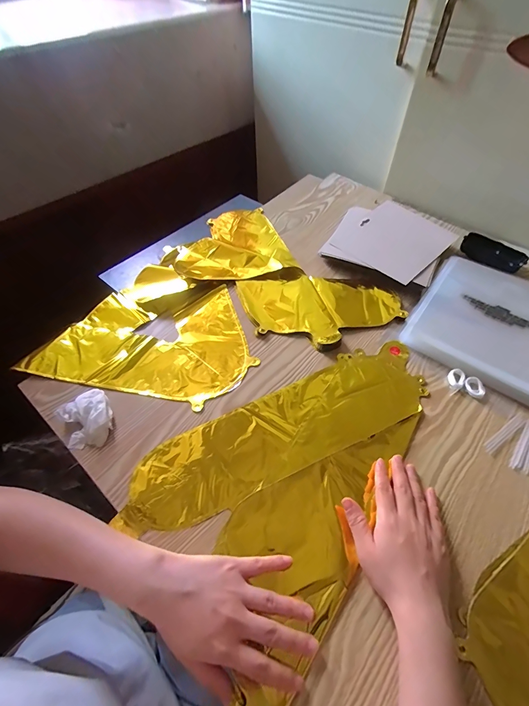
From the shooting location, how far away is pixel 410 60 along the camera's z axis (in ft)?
2.025

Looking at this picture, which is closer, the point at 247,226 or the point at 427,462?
the point at 427,462

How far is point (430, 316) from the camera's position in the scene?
0.521m

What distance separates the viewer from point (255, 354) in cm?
50.7

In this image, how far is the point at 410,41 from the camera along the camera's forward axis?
0.597 m

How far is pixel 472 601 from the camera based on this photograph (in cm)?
32.0

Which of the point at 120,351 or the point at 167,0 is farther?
the point at 167,0

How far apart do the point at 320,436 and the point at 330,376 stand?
9.4 centimetres

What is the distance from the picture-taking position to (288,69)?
96.0 centimetres

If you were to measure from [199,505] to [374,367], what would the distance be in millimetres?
305

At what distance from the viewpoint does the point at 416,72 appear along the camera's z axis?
618 mm

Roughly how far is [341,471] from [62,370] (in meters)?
0.428

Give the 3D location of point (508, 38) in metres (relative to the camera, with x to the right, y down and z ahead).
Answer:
(0.382, -0.492, 0.513)

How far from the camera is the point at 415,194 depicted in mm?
748

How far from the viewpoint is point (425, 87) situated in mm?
618

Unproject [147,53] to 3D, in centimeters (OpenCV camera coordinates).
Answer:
(-30.2, -77.1, 84.3)

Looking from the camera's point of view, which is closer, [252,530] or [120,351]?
[252,530]

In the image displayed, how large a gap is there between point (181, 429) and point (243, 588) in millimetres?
196

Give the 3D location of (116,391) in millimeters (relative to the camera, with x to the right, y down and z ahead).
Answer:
(-211, 55, 468)

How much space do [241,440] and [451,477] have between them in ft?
0.846

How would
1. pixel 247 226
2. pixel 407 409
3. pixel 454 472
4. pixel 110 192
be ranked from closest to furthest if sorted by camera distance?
pixel 454 472, pixel 407 409, pixel 247 226, pixel 110 192

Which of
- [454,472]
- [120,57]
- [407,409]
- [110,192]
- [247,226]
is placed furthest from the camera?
[110,192]

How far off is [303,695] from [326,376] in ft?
1.089
